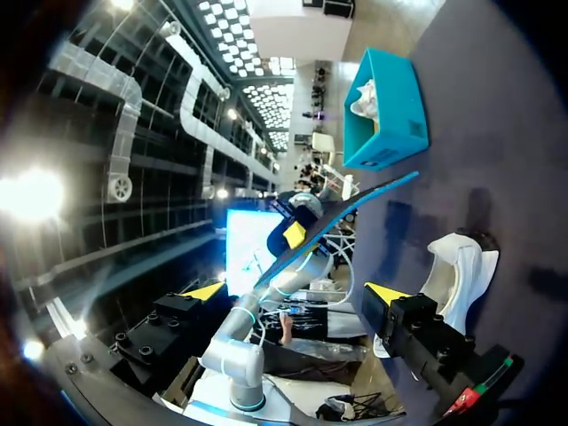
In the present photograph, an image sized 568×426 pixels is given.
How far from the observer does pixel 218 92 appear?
5207mm

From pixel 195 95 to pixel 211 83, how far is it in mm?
1004

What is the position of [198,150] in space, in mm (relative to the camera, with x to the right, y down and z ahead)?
(-3302, -2280, 5376)

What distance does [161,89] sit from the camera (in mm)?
2879

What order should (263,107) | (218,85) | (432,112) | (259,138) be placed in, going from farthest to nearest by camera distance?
(259,138)
(263,107)
(218,85)
(432,112)

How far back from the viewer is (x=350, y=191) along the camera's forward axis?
2493mm

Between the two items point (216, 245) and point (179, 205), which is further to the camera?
point (216, 245)

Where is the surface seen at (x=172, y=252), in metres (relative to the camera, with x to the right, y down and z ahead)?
(-3.666, 1.016, 4.591)

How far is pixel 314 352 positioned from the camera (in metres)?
2.017

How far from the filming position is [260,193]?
784.1 centimetres

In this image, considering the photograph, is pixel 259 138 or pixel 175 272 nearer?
pixel 175 272

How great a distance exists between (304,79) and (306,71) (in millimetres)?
367

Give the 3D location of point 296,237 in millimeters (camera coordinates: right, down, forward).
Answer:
(0, 26, 248)

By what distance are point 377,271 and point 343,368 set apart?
2.619 m

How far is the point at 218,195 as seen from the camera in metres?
6.956

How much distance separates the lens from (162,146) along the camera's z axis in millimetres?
3775

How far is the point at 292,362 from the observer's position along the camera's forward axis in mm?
2209

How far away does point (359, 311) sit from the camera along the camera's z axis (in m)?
0.731

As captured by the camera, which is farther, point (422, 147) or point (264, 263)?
point (264, 263)

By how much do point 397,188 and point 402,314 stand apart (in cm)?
55.1

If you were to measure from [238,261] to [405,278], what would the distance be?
175.0 centimetres

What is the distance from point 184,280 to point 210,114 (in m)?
5.651

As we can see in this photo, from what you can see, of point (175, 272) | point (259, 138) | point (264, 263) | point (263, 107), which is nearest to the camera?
point (264, 263)
